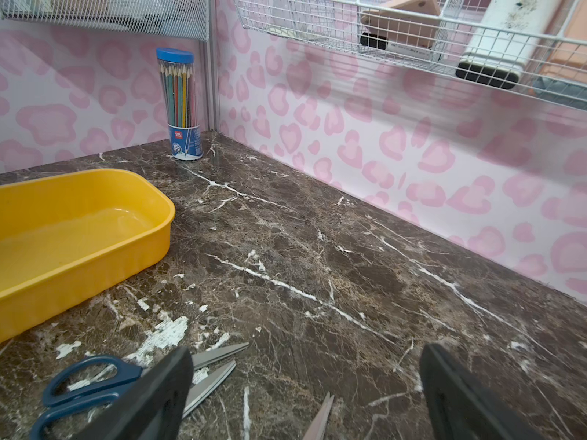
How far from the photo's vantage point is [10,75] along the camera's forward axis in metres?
0.455

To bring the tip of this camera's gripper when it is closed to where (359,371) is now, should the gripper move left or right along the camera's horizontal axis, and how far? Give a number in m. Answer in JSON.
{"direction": "right", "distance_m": 0.067}

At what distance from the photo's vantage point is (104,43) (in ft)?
1.743

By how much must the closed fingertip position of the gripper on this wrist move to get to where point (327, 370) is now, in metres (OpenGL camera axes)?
(0.032, -0.097, -0.164)

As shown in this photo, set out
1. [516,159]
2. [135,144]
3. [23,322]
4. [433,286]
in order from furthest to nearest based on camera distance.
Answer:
[135,144]
[516,159]
[433,286]
[23,322]

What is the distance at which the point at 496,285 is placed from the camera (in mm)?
388

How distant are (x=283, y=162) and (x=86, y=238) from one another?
460mm

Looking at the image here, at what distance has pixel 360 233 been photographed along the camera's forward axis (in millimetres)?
453

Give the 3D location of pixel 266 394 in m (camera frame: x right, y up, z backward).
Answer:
(-0.025, -0.156, -0.236)

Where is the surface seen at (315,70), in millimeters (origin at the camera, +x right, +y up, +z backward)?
(51, 310, -549)

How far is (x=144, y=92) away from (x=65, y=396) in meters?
0.618

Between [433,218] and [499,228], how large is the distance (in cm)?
11.1

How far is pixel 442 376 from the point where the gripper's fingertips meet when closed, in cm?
4.7

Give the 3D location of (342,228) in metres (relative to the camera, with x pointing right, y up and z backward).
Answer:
(0.092, -0.014, -0.460)

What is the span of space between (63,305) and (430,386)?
347mm

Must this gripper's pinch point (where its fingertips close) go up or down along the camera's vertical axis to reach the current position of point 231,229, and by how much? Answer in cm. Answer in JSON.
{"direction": "up", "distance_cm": 3.6}

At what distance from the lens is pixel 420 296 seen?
352 millimetres

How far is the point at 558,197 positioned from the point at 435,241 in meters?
0.190

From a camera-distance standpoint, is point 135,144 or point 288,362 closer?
point 288,362

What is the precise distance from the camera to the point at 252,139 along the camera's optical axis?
2.402 ft

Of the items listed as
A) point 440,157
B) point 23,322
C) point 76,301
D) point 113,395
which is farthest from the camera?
point 440,157

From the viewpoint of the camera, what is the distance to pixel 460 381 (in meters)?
0.068

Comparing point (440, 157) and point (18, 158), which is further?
point (18, 158)

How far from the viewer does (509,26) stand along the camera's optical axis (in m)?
0.264

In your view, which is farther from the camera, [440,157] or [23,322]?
[440,157]

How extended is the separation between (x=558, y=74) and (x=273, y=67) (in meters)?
0.531

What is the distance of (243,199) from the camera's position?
0.493 meters
